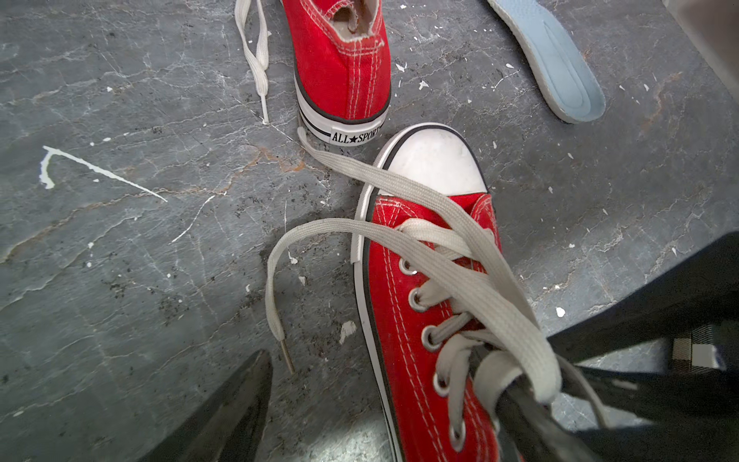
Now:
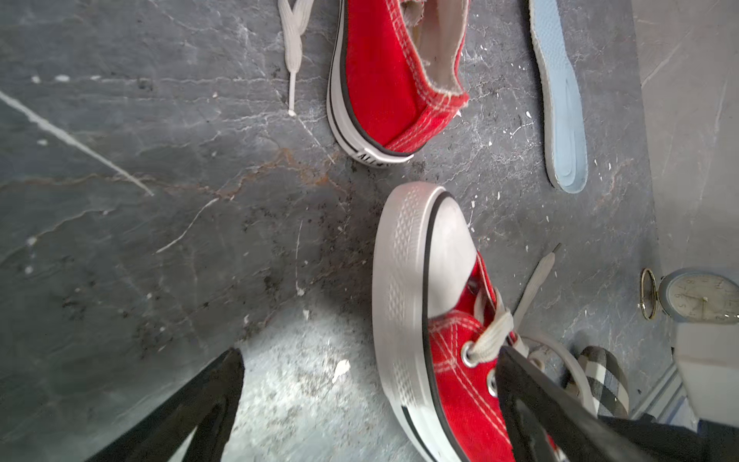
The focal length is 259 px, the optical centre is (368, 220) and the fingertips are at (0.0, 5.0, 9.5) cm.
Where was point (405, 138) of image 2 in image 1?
[353, 98]
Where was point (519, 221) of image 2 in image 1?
[530, 164]
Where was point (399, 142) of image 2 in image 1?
[352, 106]
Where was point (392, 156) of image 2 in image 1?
[357, 125]
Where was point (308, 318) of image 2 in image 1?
[305, 283]
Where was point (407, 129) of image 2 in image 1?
[348, 88]
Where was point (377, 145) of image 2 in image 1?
[339, 119]
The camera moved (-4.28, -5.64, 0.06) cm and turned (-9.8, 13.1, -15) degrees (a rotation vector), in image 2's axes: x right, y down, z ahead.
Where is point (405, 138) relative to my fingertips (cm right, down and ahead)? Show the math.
Same point in image 1: (353, 98)
Lens distortion: small
Without the rotation = (353, 98) rotated by (9.8, -13.1, 15) degrees = (331, 26)
Disparity in y = 26 − 138 = -112 px
Pixels from centre = 26 − 220 = -194 px
Depth = (focal length × move down − pixels from centre × move ahead) ÷ disparity = (259 × (-5.64) − (-194) × 0.06) ÷ (-112) = (-1460.76 − (-11.64)) ÷ (-112) = -1449.12 ÷ (-112) = 12.9 cm
Right of the camera ≈ 1.8 cm
Down from the camera ≈ -3.8 cm
Offset = (right, down, depth) − fingertips = (1.8, -3.8, 12.9) − (0.0, 5.0, 9.5) = (1.8, -8.8, 3.4) cm
Between the fingers? no
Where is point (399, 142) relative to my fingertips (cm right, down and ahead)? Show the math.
Same point in image 1: (352, 106)
Lens distortion: small
Without the rotation = (352, 106) rotated by (9.8, -13.1, 15) degrees = (328, 36)
Disparity in y = 36 − 142 = -106 px
Pixels from centre = 36 − 220 = -184 px
Depth = (focal length × move down − pixels from centre × move ahead) ÷ disparity = (259 × (-5.64) − (-184) × 0.06) ÷ (-106) = (-1460.76 − (-11.04)) ÷ (-106) = -1449.72 ÷ (-106) = 13.7 cm
Right of the camera ≈ 1.6 cm
Down from the camera ≈ -3.9 cm
Offset = (right, down, depth) − fingertips = (1.6, -3.9, 13.7) − (0.0, 5.0, 9.5) = (1.6, -8.9, 4.2) cm
Between the fingers? no
